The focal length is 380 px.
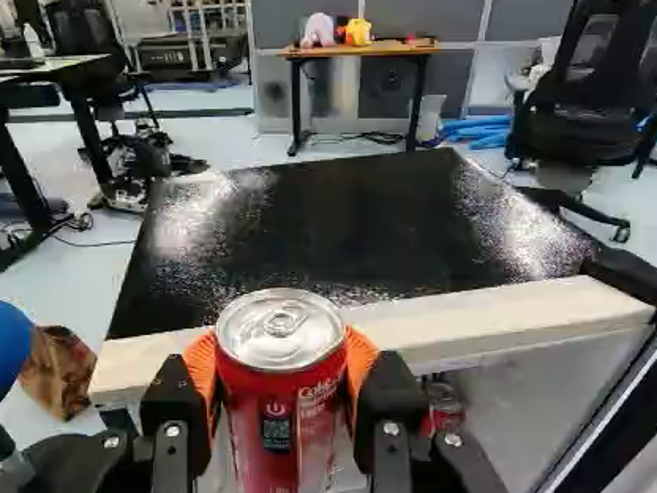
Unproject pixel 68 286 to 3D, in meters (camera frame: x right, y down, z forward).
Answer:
(-1.168, 0.179, 1.555)

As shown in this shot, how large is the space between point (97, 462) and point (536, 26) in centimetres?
360.4

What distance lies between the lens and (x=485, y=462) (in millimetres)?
118

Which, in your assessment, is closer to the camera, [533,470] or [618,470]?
[618,470]

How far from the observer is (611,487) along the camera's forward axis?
1.232 ft

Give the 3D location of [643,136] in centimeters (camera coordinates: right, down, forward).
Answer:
(130.7, -45.1, 177.3)

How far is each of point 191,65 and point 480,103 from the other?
3.766 meters

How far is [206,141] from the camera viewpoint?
10.551 ft

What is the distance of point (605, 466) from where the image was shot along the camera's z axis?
0.380m

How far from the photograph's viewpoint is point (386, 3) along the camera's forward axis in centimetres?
287.8

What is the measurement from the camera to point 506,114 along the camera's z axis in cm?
328.3

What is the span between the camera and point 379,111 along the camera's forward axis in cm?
323.5

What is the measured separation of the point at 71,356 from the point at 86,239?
3.836ft

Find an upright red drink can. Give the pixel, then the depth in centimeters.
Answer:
[280,427], 15.2 centimeters

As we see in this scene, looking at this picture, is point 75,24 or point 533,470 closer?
point 533,470

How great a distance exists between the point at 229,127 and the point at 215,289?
354.4 centimetres

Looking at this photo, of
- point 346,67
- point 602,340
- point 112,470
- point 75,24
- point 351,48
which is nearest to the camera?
point 112,470

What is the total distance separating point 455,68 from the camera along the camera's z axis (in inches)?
122.52
